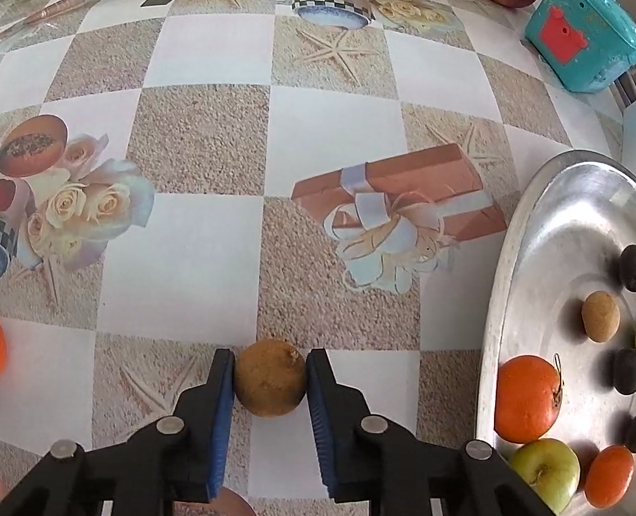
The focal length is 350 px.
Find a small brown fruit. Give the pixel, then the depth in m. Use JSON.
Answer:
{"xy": [269, 379], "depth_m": 0.100}

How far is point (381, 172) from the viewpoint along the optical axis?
152mm

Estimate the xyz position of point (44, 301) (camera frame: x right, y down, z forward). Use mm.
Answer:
(-117, 18, 116)

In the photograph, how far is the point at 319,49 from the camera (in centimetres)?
16.7

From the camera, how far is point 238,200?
140 mm

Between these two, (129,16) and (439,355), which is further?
(129,16)

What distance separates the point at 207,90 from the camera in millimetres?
151

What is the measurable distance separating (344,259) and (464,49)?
171 mm

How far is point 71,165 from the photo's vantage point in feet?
0.438

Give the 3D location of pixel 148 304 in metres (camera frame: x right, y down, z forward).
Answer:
(-0.065, 0.018, 0.124)

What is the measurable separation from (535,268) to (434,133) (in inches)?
3.27

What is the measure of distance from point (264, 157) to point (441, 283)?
3.66 inches

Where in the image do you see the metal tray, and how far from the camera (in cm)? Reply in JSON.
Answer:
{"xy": [547, 232], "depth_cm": 15.4}

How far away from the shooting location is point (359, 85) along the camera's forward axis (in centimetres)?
16.4

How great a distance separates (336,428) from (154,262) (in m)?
0.096

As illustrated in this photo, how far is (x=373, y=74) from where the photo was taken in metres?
0.168

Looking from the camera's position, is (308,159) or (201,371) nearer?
(201,371)

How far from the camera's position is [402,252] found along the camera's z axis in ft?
0.473
